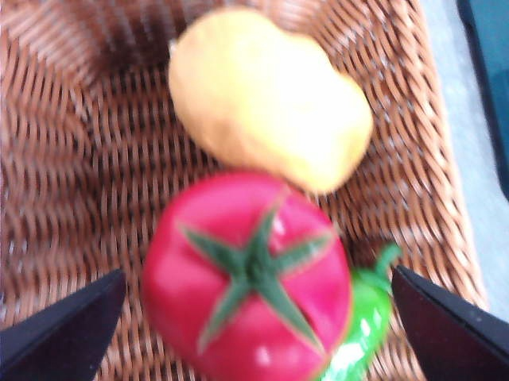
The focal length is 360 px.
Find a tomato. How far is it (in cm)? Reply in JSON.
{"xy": [246, 279], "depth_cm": 12.1}
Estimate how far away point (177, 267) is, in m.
0.12
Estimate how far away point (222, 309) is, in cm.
12.0
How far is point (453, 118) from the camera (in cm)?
22.6
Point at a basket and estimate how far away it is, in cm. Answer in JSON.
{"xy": [98, 151], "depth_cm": 18.8}
